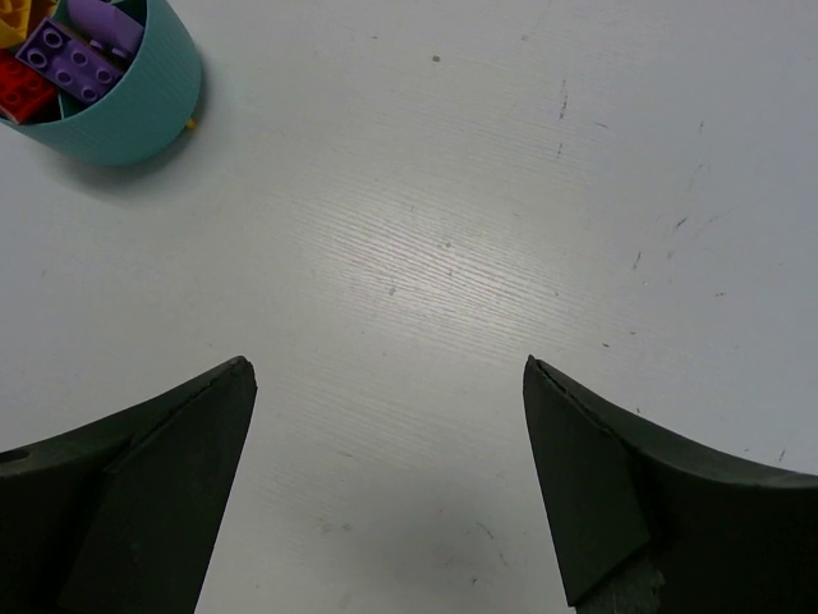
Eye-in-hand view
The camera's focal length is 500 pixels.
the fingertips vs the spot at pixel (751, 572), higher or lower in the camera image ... Higher.
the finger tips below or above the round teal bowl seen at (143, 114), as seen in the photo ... Below.
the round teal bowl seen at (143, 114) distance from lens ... 36 cm.
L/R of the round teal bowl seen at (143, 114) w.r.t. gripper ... Left.
